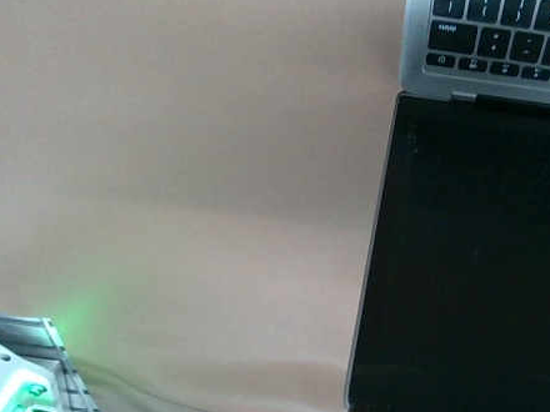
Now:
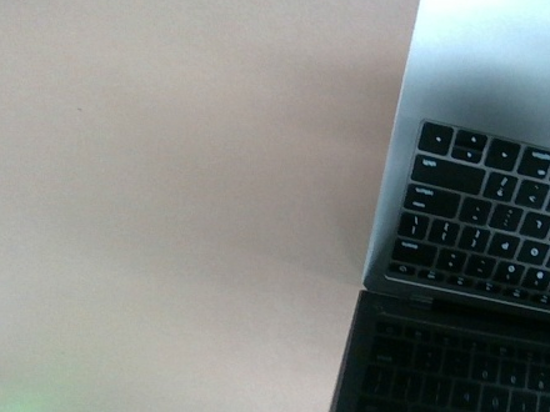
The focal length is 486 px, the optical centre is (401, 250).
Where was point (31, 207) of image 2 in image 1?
[49, 33]
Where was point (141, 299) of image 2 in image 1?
[175, 133]
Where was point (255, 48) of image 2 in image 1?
out of view
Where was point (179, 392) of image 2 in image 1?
[225, 239]
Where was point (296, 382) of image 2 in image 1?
[340, 216]
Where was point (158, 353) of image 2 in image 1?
[199, 196]
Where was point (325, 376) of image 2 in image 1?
[369, 205]
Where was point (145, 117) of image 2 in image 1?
out of view
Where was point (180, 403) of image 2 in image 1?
[228, 252]
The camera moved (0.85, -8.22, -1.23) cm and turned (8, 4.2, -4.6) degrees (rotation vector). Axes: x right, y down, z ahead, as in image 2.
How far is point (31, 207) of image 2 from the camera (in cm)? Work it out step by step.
Same point in image 1: (49, 33)
Lens distortion: small
With the camera's turn undone = (49, 33) rotated by (-8, -4.2, 4.6) degrees = (30, 72)
Parallax in y = 72 - 207 = -135 px
Pixels from centre = 72 - 250 = -178 px
Depth = (focal length * move down - pixels from centre * move ahead) / parallax = (486 * (-8.22) - (-178) * (-1.23)) / (-135) = (-3994.92 - 218.94) / (-135) = -4213.86 / (-135) = 31.2 cm
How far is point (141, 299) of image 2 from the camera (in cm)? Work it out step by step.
Same point in image 1: (175, 133)
Lens distortion: small
With the camera's turn undone = (175, 133) rotated by (-8, -4.2, 4.6) degrees = (144, 181)
Parallax in y = 181 - 299 = -118 px
Pixels from centre = 181 - 250 = -69 px
Depth = (focal length * move down - pixels from centre * move ahead) / parallax = (486 * (-8.22) - (-69) * (-1.23)) / (-118) = (-3994.92 - 84.87) / (-118) = -4079.79 / (-118) = 34.6 cm
